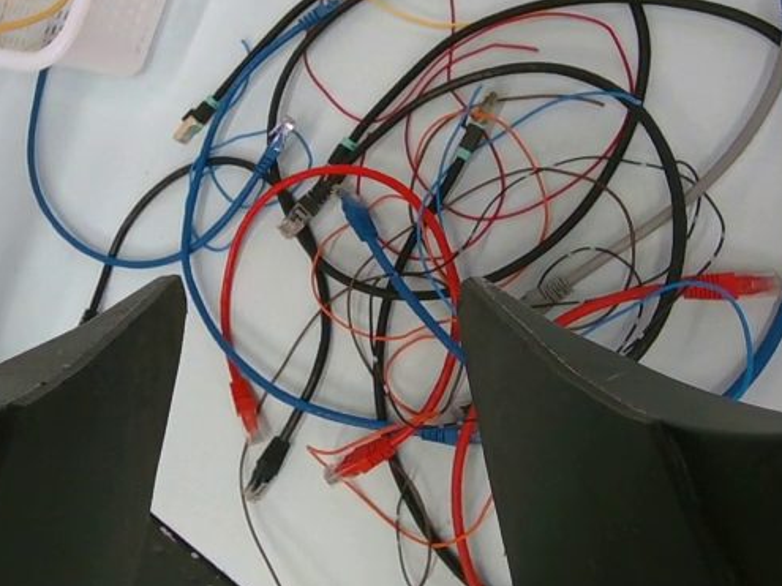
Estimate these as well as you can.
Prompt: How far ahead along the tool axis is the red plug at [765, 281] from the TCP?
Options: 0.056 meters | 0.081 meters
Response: 0.081 meters

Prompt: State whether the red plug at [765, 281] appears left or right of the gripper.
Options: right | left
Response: right

